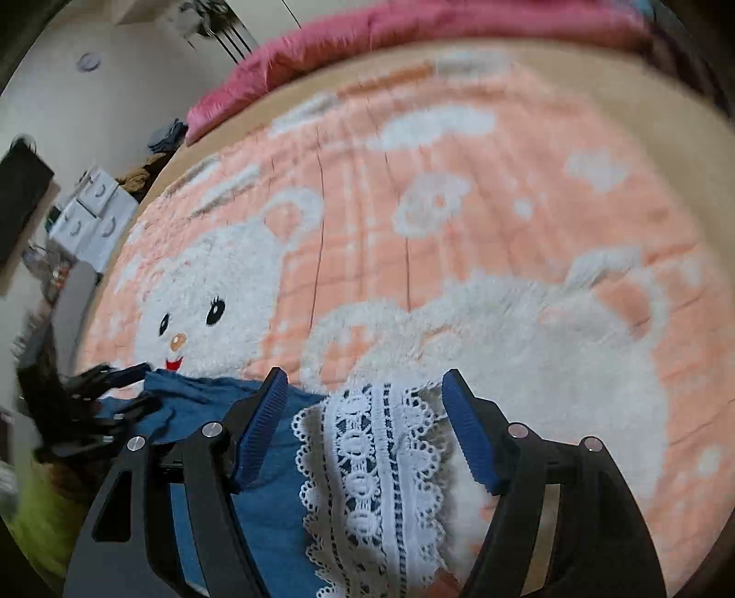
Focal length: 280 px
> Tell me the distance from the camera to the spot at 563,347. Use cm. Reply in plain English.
Along the camera's viewing axis, the spot at 563,347 is 12.8 centimetres out.
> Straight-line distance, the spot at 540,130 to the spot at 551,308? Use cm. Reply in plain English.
The 3D distance between the spot at 540,130 and the spot at 551,308 comes to 19.4 centimetres.
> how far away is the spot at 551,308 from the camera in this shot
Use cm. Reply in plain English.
In this image, the depth of the spot at 551,308 is roughly 14.1 centimetres.
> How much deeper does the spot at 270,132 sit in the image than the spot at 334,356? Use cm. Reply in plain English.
The difference in camera distance, the spot at 270,132 minus the spot at 334,356, is 23.9 centimetres.
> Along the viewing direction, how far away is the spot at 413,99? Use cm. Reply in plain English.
Seen from the camera, the spot at 413,99 lies at a depth of 28.6 centimetres.
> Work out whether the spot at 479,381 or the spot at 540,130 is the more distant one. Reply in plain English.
For the spot at 479,381 versus the spot at 540,130, the deeper object is the spot at 540,130.
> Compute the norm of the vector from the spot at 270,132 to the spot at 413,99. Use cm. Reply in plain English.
Taking depth into account, the spot at 270,132 and the spot at 413,99 are 27.7 centimetres apart.
